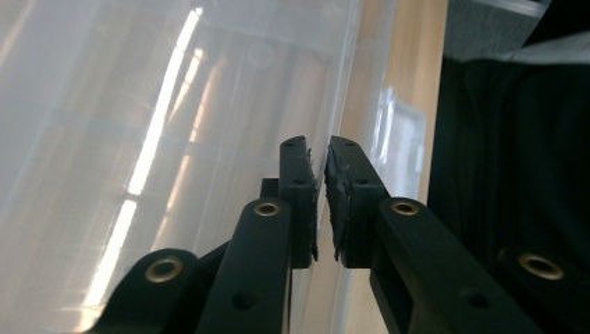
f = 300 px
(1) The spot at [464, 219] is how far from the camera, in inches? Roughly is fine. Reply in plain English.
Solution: The spot at [464, 219] lies at roughly 11 in from the camera.
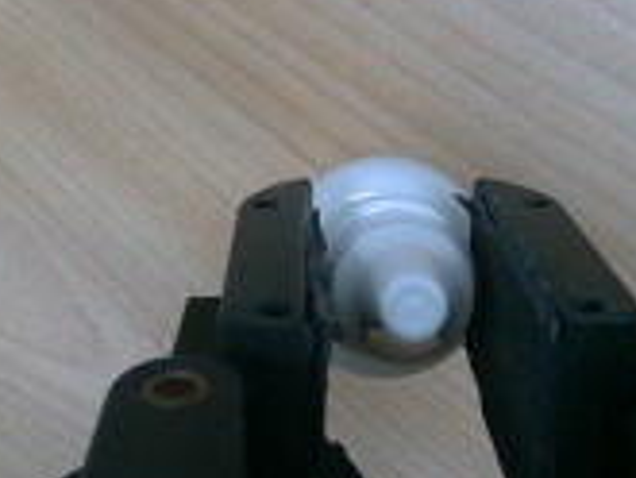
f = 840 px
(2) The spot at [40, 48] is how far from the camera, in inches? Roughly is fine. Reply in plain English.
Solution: The spot at [40, 48] lies at roughly 6 in from the camera.
